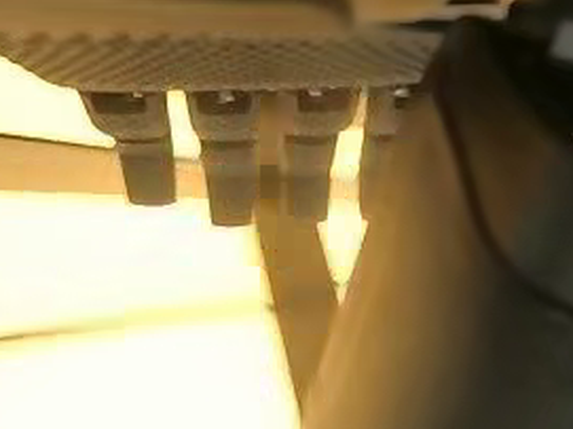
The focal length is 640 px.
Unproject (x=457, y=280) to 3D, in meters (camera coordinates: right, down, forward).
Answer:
(0.014, 0.006, 0.053)

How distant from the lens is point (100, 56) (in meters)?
0.084

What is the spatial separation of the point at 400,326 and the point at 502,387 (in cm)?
1.0

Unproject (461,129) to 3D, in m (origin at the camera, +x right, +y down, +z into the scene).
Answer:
(0.014, -0.007, 0.053)

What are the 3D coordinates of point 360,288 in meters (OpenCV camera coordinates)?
(0.007, 0.008, 0.065)

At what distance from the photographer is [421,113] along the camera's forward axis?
0.059 metres

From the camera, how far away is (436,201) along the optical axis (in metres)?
0.054

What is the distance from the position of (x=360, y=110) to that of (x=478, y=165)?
7.4 cm

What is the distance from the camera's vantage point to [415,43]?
7.5cm

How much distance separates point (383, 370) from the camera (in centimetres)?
6.1

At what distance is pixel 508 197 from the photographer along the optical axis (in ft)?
0.160

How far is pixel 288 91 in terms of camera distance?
0.365 ft

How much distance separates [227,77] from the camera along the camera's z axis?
90mm

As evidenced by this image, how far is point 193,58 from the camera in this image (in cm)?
8.6

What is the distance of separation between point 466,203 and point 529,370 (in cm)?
1.4
